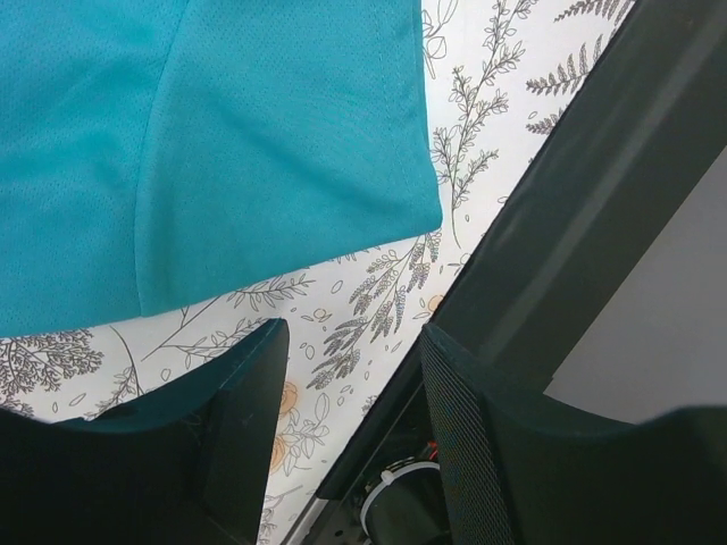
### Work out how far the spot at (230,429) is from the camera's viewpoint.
0.086 m.

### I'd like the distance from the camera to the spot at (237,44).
0.158 m.

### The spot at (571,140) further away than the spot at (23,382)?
Yes.

